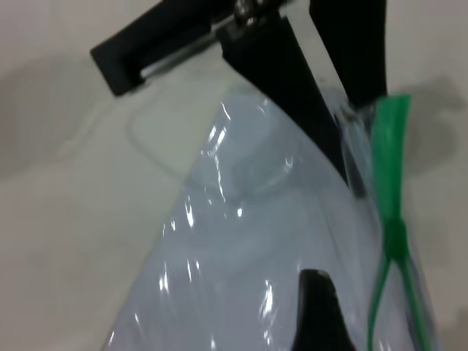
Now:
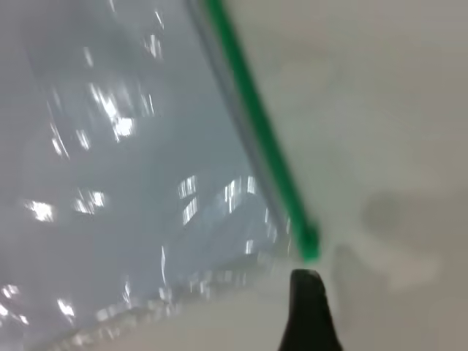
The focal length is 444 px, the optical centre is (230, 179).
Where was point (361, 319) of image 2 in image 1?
out of view
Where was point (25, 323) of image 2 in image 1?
out of view
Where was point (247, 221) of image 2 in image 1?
out of view
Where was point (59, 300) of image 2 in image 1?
out of view
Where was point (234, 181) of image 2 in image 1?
out of view
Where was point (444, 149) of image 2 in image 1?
out of view
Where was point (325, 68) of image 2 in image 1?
out of view
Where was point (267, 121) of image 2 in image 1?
out of view
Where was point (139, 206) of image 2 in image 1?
[390, 330]
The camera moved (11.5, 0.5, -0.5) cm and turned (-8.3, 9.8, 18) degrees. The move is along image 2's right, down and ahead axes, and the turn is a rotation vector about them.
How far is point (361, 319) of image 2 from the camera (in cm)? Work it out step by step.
Same point in image 1: out of view, so can't triangulate
Depth by eye ~ 23.9 cm
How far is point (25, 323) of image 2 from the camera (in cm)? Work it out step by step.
Same point in image 1: out of view, so can't triangulate
Depth by eye ~ 28.5 cm
